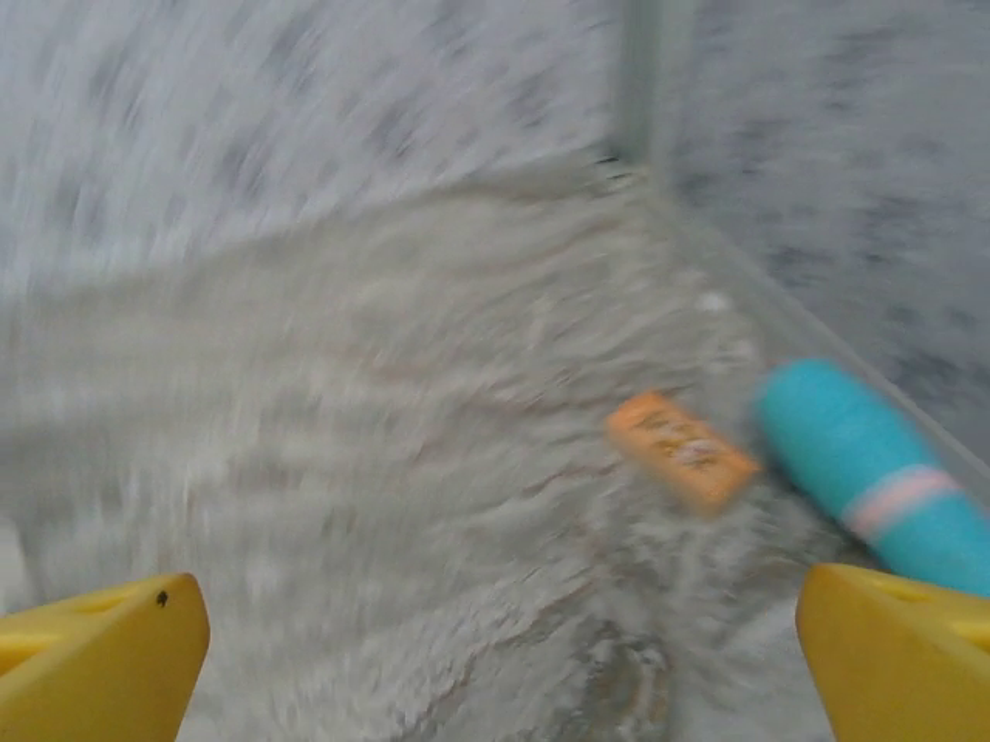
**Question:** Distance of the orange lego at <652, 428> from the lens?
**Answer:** 27.2 centimeters.

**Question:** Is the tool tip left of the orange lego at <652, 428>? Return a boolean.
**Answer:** True

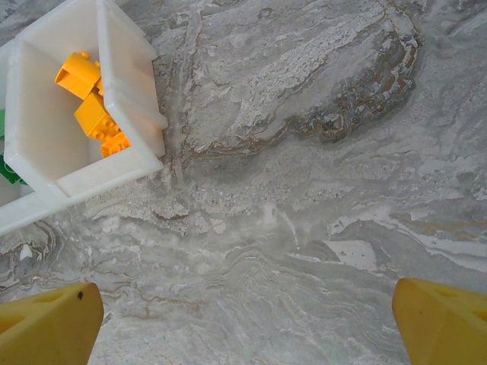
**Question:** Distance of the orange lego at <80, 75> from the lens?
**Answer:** 30.0 centimeters.

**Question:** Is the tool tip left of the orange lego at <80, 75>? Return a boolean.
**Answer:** False

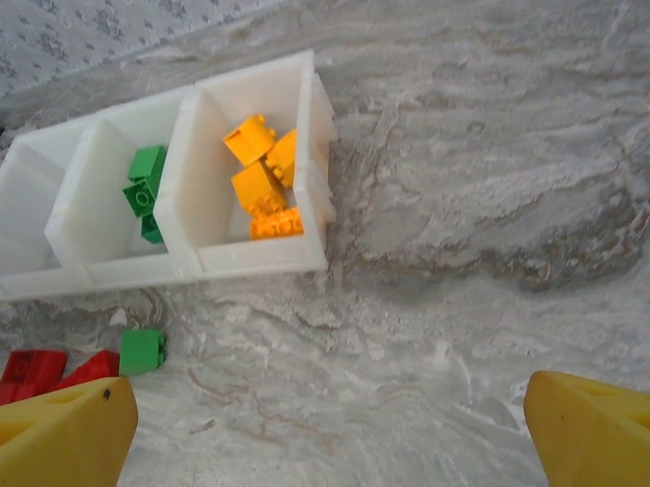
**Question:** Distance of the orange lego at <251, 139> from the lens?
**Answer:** 35.3 centimeters.

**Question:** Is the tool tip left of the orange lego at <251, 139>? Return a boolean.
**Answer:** False

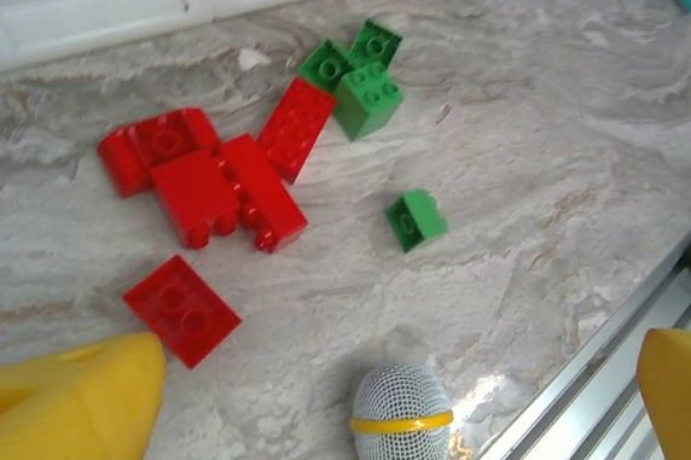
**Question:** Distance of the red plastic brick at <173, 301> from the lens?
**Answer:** 23.0 centimeters.

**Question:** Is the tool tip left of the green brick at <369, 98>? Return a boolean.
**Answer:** False

